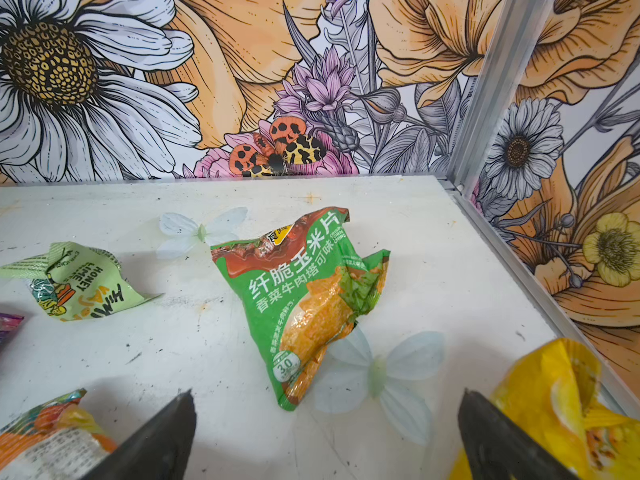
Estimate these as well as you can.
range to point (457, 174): 454 mm
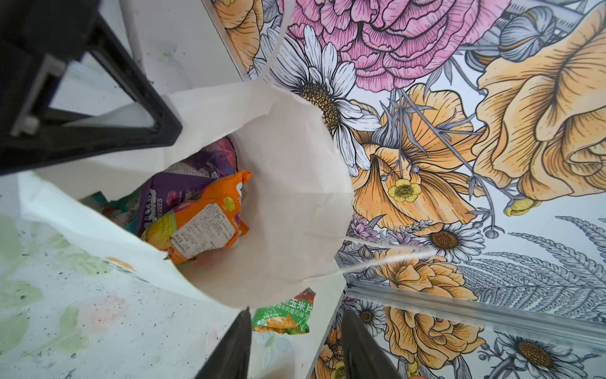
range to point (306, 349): 549 mm
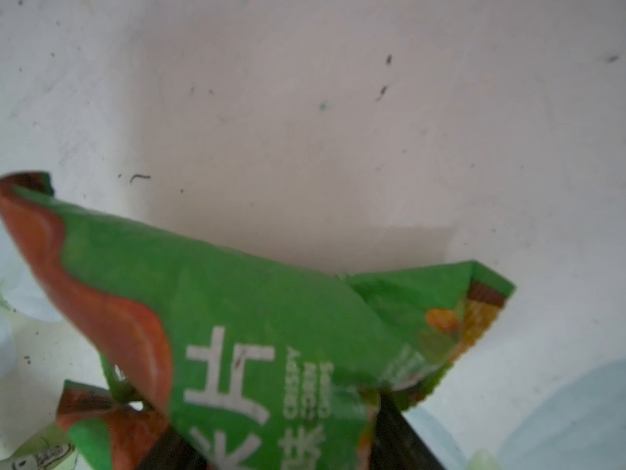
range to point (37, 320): 117 mm
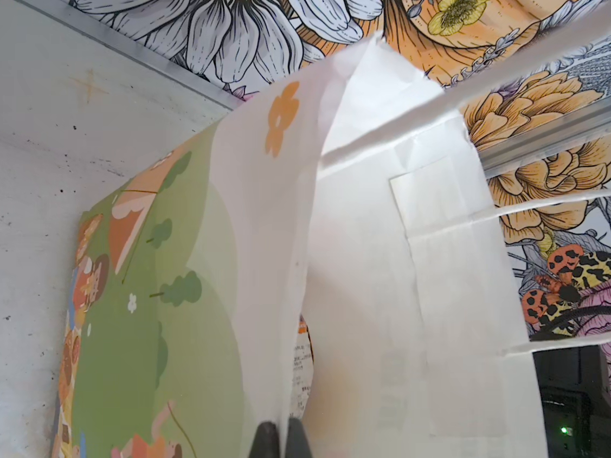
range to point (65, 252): 278 mm
